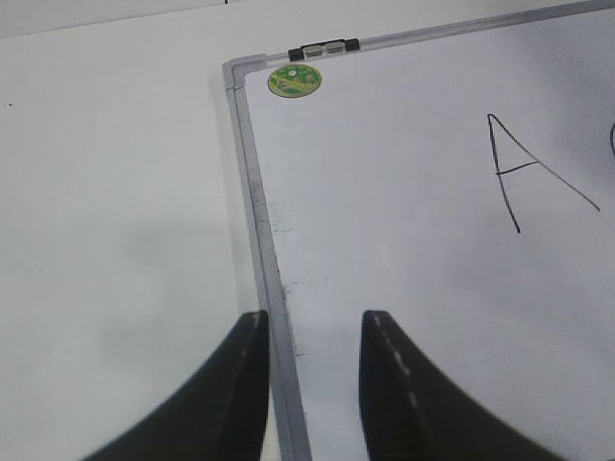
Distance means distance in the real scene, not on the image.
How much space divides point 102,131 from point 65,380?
0.238 meters

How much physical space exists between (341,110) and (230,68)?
0.131 m

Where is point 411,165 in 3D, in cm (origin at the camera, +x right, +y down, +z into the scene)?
(8.7, -5.4, 41.3)

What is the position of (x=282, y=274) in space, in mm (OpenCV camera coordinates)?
(-18, 32, 357)

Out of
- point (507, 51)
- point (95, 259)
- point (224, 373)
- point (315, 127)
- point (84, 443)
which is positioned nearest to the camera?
point (224, 373)

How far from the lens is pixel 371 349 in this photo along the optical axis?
4.04 inches

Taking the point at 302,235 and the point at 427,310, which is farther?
the point at 302,235

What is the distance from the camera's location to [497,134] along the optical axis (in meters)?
0.429

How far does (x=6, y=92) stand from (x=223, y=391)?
0.542 meters

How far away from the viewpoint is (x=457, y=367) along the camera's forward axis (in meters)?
0.310

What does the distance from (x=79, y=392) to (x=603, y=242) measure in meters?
0.368

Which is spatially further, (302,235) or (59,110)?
(59,110)

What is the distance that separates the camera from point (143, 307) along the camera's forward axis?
35.0 centimetres

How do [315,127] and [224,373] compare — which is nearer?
[224,373]

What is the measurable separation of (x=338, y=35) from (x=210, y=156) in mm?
213

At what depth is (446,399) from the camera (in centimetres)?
8.1

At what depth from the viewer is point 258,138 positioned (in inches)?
17.47

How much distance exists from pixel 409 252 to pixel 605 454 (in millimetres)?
162

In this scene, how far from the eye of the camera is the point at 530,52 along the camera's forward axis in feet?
1.618

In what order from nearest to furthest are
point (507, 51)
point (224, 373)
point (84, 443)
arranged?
1. point (224, 373)
2. point (84, 443)
3. point (507, 51)

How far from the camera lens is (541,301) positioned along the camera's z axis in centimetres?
33.4

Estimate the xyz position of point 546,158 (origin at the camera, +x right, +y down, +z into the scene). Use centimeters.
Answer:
(19.6, -5.9, 40.9)

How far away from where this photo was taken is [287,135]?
0.443 metres
